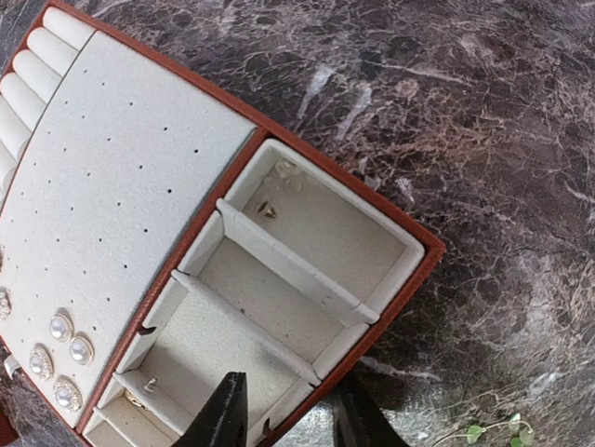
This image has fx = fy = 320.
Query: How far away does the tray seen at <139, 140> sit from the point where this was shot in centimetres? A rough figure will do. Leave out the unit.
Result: 9
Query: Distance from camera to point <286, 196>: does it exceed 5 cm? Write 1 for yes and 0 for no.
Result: 1
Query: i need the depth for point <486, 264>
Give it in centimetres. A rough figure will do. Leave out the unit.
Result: 10
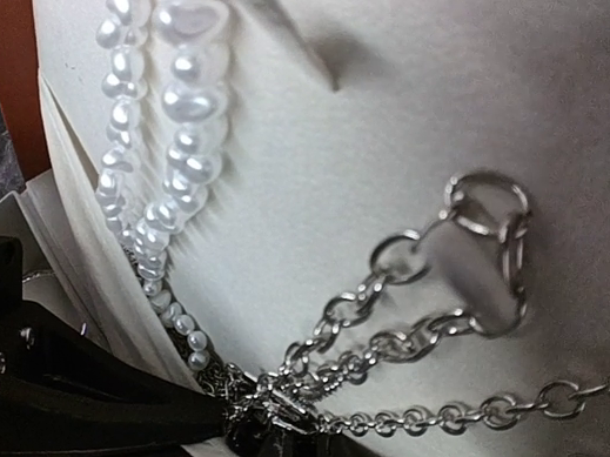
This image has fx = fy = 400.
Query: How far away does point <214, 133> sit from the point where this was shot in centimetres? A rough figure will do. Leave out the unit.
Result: 6
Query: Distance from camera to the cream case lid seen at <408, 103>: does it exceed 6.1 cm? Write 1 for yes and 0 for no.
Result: 0
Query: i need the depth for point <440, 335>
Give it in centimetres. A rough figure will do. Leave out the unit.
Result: 5
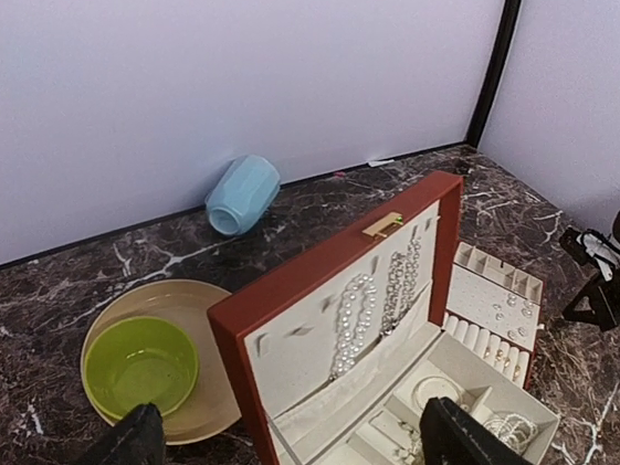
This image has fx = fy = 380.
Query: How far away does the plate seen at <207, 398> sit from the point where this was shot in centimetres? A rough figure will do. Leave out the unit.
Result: 34
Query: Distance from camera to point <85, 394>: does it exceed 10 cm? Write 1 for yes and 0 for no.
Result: 1
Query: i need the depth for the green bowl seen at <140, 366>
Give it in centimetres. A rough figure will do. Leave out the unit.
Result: 35
